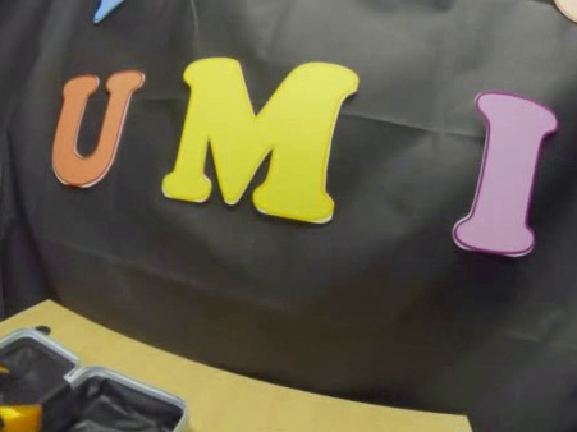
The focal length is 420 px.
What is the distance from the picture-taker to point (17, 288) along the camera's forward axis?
0.889 m

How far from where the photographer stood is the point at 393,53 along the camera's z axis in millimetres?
720

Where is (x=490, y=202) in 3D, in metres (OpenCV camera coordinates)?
(0.339, -0.038, 0.659)

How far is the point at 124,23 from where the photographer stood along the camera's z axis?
0.847 meters

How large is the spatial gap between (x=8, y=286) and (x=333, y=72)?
92.1cm

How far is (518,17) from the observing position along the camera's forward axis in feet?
2.203

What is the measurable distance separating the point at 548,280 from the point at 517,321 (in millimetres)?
109

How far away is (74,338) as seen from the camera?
2.771ft

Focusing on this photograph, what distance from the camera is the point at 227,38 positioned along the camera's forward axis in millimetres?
806

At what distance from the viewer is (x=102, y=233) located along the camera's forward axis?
2.813ft

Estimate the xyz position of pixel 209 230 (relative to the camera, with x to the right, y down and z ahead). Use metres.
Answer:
(-0.150, 0.027, 0.792)

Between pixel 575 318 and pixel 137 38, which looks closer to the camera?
pixel 575 318

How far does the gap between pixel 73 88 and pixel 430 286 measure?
909 millimetres

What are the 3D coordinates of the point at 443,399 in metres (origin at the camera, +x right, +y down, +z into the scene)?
(0.304, 0.409, 0.722)

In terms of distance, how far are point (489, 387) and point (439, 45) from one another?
2.535 ft

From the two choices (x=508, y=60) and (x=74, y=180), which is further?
(x=74, y=180)

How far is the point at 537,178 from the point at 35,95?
1.139 metres

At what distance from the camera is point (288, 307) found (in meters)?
0.756

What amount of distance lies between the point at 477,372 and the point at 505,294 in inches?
7.47

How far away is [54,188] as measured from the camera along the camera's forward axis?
87.3cm
